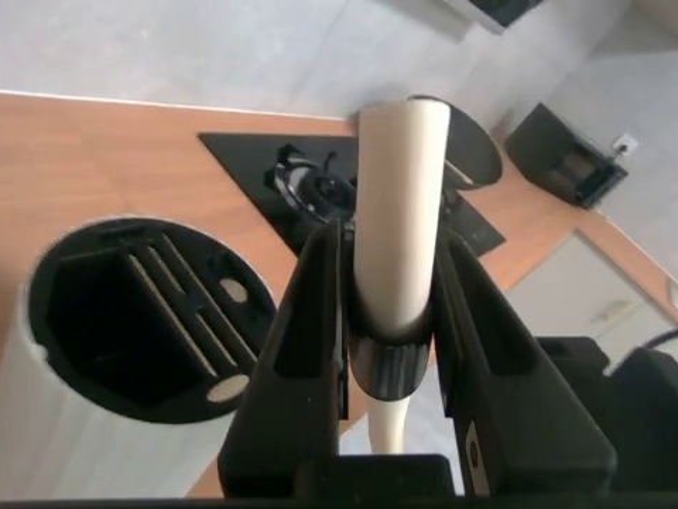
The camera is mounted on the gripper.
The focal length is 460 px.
Input: Where along the depth axis is the spot at (27, 151), counting from the camera?
Output: By my estimate, the spot at (27, 151) is 536 mm from the camera.
Input: Kindly provide the distance between the spot at (609, 232) and the spot at (27, 151).
Output: Straight-line distance, the spot at (609, 232) to the spot at (27, 151): 1694 mm.
Input: Would you say the spot at (519, 166) sits under 600 mm away from the camera?
Output: nope
Input: Depth of the spot at (259, 235) from the viewer?
Output: The spot at (259, 235) is at a depth of 627 mm.
Input: What's the depth to the spot at (609, 232)?
Output: From where the picture was taken, the spot at (609, 232) is about 1600 mm away.
Input: how far away is the spot at (472, 164) from the camera in this shot
Output: Measured from the camera, the spot at (472, 164) is 1019 mm away.
Input: How much farther off is the spot at (499, 94) than the spot at (133, 108)?
Output: Seen from the camera, the spot at (499, 94) lies further off than the spot at (133, 108) by about 761 mm.
Input: How far would I have to move to get from the spot at (259, 235) to the spot at (519, 166) in a straight line?
Output: The straight-line distance between the spot at (259, 235) and the spot at (519, 166) is 1202 mm.
